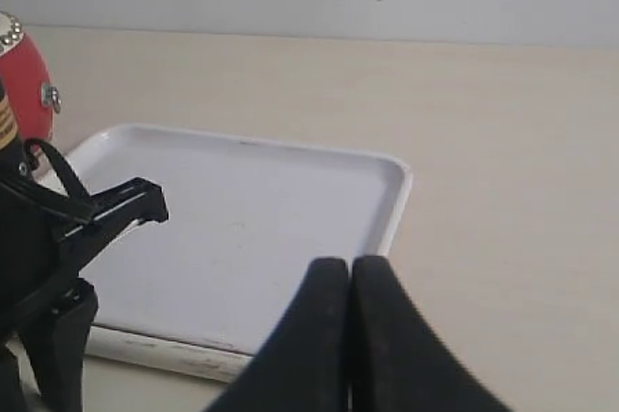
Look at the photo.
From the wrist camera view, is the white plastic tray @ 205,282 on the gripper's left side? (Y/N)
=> Y
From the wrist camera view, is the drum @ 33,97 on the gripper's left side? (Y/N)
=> Y
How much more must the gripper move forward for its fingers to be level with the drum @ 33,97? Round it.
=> 37cm
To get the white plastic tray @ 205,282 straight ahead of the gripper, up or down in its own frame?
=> down
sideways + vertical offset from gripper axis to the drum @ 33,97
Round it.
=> left by 22cm, down by 9cm
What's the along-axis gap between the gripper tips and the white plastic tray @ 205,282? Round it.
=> 24cm
